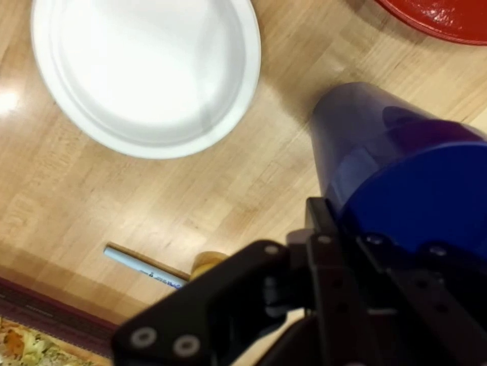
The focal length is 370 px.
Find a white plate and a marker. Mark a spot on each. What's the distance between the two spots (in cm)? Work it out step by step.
White plate: pixel (147, 71), depth ≈ 27.1 cm
Marker: pixel (142, 264), depth ≈ 35.4 cm
Offset across the image ≈ 16.1 cm
Depth offset = 35.4 - 27.1 = 8.3 cm
Total distance = √(offset across the image² + depth offset²) = √(16.1² + 8.3²) = 18.1 cm
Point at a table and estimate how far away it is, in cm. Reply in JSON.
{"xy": [89, 193], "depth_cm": 32.4}
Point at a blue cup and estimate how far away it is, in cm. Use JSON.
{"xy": [436, 183], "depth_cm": 19.2}
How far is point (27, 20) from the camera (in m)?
0.261
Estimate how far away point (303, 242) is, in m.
0.133
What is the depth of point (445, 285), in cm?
11.1
